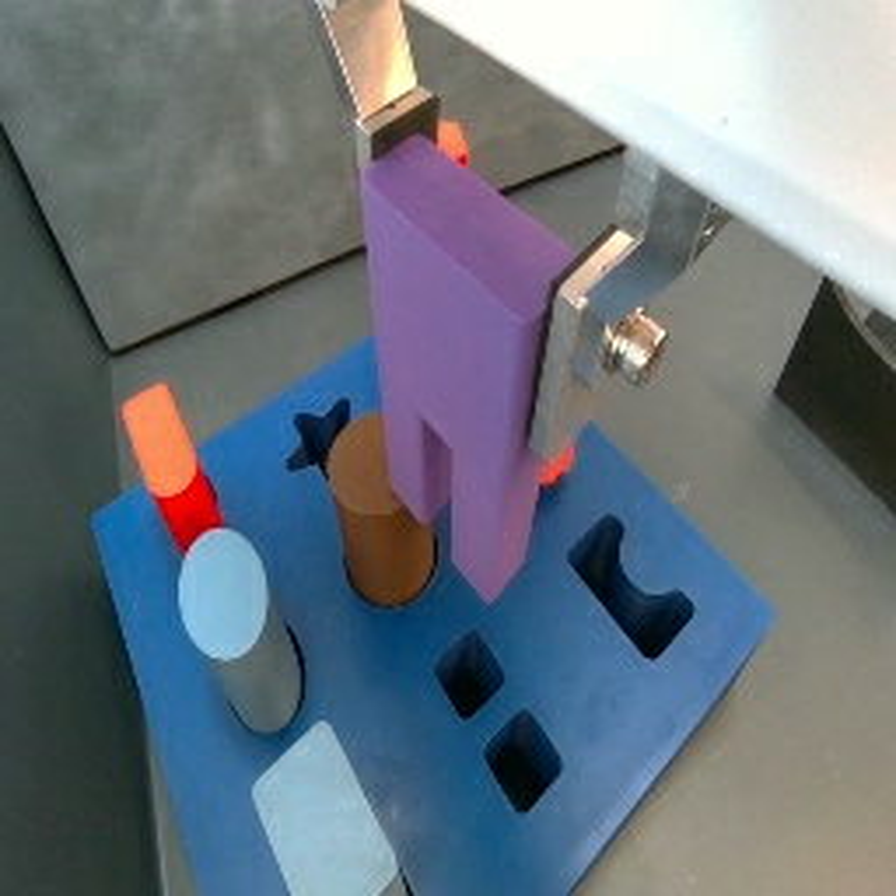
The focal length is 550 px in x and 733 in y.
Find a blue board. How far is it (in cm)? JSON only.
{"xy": [498, 747], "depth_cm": 22.6}
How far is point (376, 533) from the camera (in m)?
0.21
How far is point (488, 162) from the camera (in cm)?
48.9
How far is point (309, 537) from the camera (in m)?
0.26
